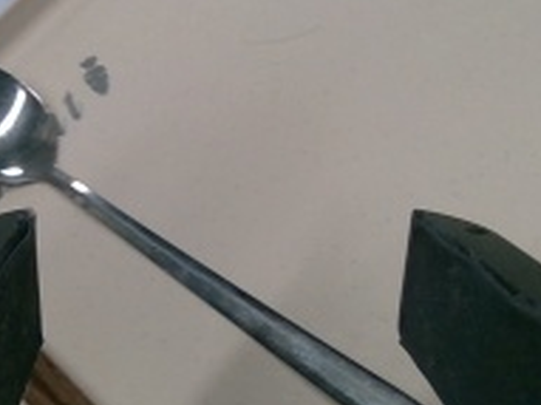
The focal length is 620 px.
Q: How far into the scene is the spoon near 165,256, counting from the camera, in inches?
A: approx. 6.7 inches
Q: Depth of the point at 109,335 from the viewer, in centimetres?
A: approx. 16.1 centimetres
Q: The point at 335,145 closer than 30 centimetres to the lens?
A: yep
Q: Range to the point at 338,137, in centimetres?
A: approx. 18.0 centimetres
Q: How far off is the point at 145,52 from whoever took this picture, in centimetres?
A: approx. 20.9 centimetres
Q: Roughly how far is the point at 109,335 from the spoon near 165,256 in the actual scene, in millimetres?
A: approx. 27 millimetres
